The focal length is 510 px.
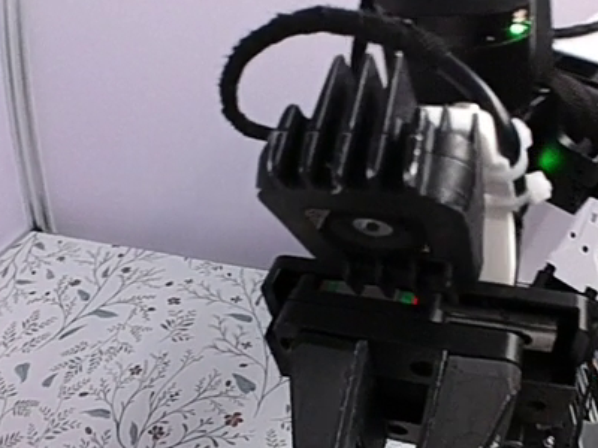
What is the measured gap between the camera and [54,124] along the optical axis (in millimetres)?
730

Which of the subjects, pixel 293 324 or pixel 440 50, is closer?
pixel 440 50

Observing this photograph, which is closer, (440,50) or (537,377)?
(440,50)

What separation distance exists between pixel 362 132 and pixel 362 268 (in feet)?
0.13

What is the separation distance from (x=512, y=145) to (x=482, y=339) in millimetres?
54

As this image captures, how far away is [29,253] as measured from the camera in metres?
0.70

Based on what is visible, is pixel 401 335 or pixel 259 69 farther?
pixel 259 69

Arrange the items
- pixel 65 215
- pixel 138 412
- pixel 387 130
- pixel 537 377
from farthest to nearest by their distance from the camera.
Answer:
pixel 65 215 > pixel 138 412 > pixel 537 377 > pixel 387 130

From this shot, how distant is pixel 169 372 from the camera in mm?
510

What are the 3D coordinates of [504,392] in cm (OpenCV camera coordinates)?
(5.0, 4.1, 11.3)

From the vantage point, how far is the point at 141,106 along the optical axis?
0.69m

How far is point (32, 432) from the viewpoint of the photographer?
42.1 cm

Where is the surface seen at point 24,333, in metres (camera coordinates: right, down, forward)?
(-0.333, 0.126, 0.546)

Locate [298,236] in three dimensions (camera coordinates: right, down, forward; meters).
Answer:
(0.000, 0.002, 0.098)

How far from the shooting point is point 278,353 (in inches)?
6.60

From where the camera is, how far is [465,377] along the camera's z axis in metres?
0.12

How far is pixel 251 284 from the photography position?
0.66 m

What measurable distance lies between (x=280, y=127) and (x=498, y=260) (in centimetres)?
8.3

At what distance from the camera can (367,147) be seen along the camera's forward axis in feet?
0.24

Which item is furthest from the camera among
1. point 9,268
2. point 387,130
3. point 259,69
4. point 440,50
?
point 9,268

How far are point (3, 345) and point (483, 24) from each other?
0.59 metres

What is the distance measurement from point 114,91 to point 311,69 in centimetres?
28.8

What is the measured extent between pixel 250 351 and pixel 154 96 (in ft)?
1.22
